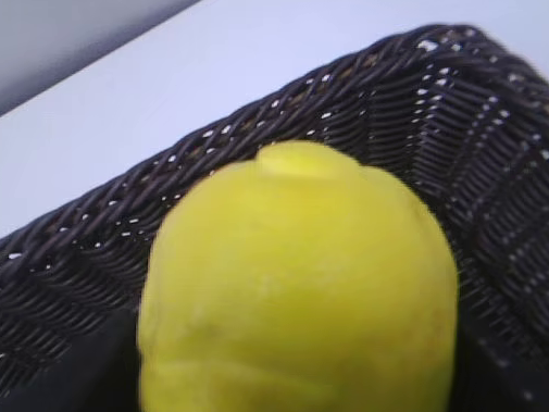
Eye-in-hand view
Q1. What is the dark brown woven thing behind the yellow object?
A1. It is a woven basket.

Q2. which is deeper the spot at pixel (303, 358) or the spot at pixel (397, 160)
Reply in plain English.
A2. That would be the spot at pixel (397, 160).

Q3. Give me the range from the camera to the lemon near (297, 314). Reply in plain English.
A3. Roughly 7.6 centimeters.

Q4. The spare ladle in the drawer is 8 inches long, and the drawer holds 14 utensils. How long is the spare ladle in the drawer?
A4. The spare ladle is 8 inches long.

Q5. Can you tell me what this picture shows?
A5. A blurry, rounded yellow object that looks like a lemon is seen up close in front of a dark woven basket on a pale surface.

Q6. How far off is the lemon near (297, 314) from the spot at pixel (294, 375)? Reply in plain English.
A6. I get 0.9 centimeters.

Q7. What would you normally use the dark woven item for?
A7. Holding or storing small items

